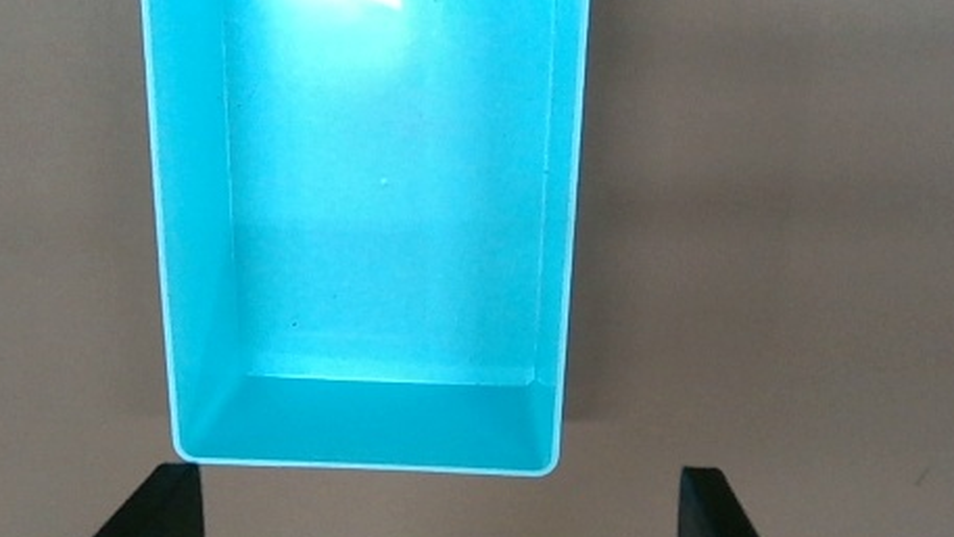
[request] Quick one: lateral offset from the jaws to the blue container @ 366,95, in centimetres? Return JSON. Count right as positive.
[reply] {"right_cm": -7.5}
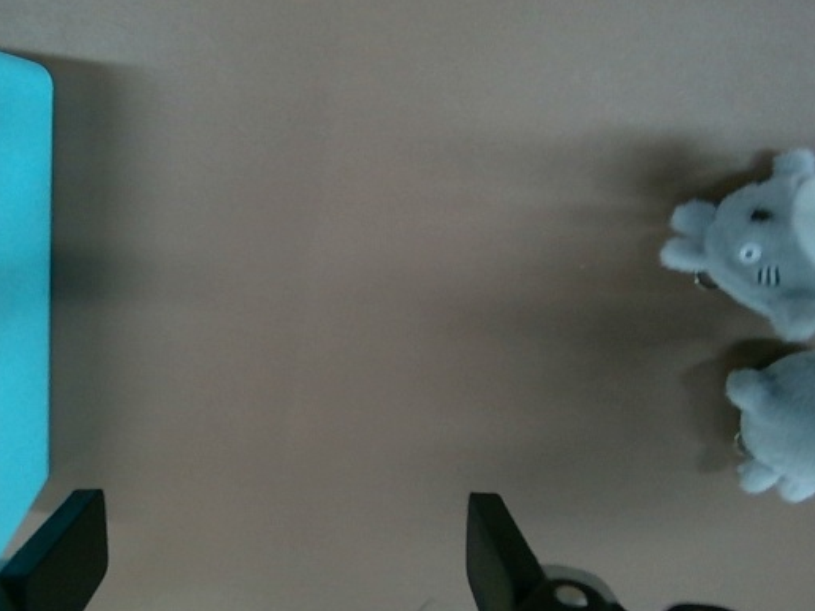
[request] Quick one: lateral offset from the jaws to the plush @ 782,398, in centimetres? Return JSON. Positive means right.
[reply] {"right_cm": 29.3}
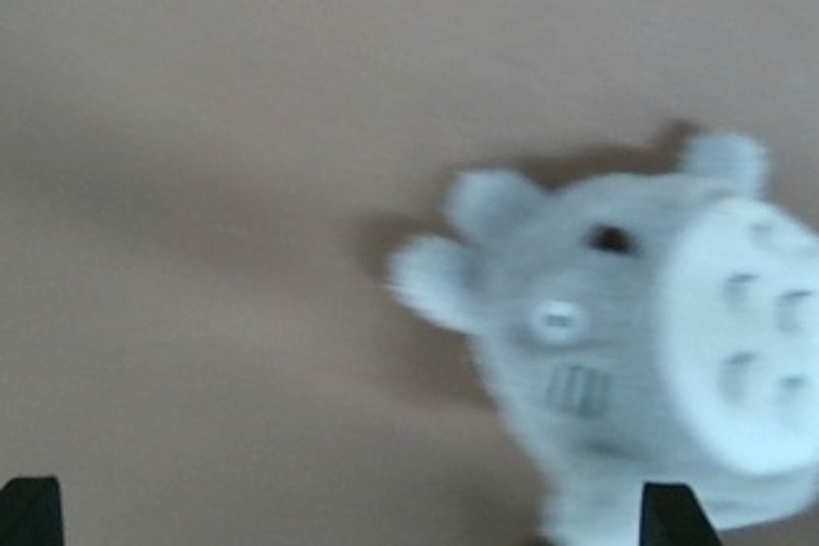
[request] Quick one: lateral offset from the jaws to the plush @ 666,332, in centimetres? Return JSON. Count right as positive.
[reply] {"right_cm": 6.2}
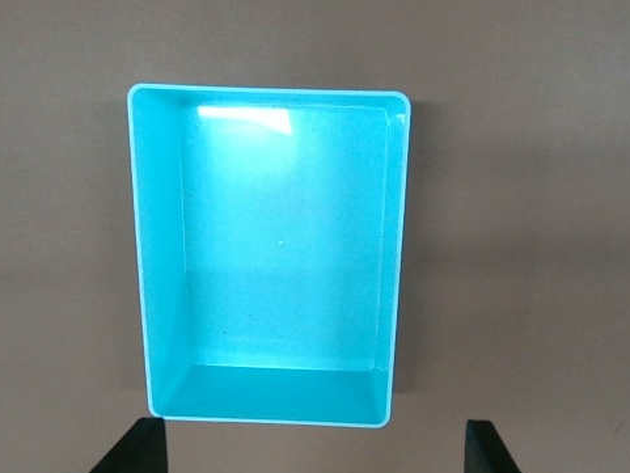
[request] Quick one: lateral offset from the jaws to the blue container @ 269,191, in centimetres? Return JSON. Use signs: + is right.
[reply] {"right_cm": -7.5}
